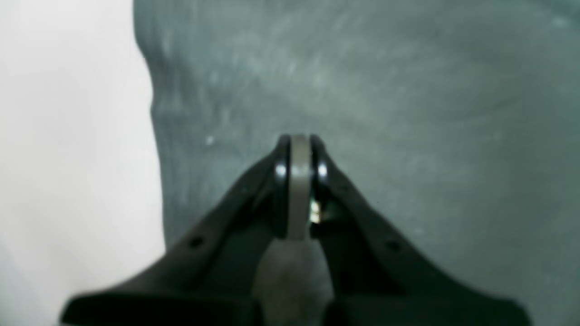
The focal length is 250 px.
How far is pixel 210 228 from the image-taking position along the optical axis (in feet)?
0.22

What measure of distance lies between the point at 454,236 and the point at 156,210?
187mm

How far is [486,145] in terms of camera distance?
15.0 centimetres

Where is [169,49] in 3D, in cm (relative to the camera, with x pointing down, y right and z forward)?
(-6.8, -7.3, 14.3)

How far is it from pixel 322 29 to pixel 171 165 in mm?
122

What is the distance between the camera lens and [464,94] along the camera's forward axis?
5.78 inches

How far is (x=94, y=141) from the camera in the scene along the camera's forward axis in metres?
0.14

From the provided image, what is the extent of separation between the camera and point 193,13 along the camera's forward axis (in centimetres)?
14.3

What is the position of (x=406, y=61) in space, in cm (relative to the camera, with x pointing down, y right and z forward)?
(-6.2, 6.6, 14.6)

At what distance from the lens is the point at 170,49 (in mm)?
143

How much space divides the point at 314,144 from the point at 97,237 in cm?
14.5

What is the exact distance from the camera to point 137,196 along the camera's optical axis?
0.15 m

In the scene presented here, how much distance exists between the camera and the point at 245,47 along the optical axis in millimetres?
146

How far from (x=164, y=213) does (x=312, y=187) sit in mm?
102

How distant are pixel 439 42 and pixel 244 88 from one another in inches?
4.68

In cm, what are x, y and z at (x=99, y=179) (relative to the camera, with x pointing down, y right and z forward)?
(0.9, -11.6, 14.5)

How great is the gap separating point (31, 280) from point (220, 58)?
183 mm

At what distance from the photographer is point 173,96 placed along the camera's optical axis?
0.479 ft
